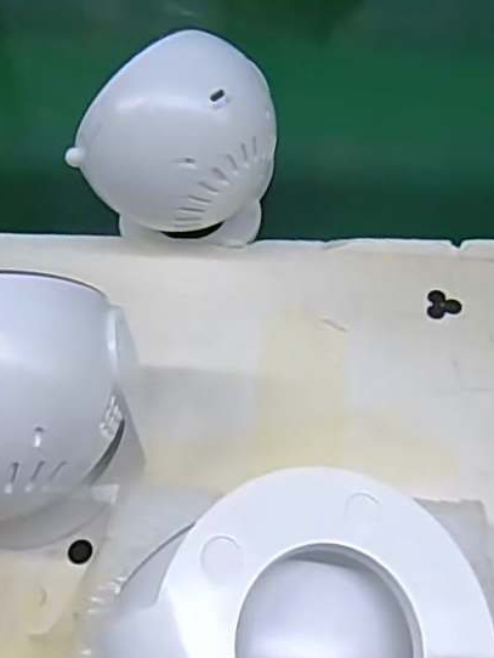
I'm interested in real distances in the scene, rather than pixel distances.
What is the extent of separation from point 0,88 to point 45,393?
1.179m

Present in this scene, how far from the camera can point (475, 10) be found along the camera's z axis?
1.152m

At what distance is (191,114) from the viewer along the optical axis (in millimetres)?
353

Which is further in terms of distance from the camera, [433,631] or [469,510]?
[469,510]

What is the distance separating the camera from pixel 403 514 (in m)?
0.205

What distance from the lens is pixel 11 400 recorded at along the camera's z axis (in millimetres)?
260

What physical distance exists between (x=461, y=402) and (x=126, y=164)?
205 mm

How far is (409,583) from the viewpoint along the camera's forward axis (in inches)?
7.75

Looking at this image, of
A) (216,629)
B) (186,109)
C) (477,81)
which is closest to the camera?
(216,629)

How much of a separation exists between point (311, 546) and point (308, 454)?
153 mm

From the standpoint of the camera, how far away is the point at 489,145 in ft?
4.057

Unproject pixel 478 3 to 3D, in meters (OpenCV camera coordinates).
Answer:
(0.374, -0.525, 1.145)

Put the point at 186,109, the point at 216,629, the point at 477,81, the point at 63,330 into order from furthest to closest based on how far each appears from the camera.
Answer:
the point at 477,81 > the point at 186,109 > the point at 63,330 > the point at 216,629

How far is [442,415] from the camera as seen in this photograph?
1.185 ft

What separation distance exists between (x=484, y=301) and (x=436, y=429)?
8.6 centimetres

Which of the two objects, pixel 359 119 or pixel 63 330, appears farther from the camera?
pixel 359 119

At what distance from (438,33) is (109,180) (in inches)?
38.06

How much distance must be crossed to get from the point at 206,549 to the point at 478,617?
0.072m

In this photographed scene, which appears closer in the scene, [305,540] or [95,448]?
[305,540]

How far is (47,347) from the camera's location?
0.876 feet

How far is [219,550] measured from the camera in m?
0.191

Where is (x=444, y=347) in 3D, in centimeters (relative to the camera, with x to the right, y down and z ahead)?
(10.3, 0.9, 38.4)

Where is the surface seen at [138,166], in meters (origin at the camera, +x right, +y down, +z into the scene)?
(-0.054, -0.082, 0.370)
